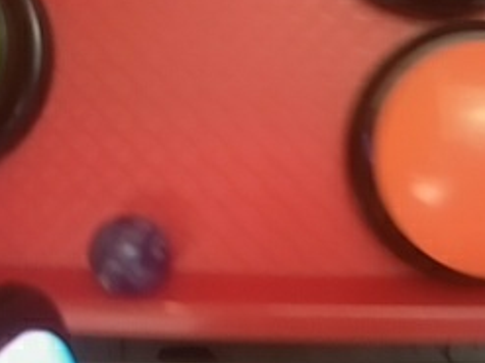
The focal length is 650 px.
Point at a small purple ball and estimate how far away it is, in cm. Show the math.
Pixel: (128, 254)
Endpoints: (89, 256), (169, 256)
Span in the image = 169 - 89 = 80 px
True span ≈ 2.7 cm
Depth = focal length × true span / span in the image = 650 × 2.7 / 80 = 21.9 cm
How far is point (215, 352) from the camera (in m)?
0.220
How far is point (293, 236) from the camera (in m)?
0.226
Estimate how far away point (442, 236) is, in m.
0.198
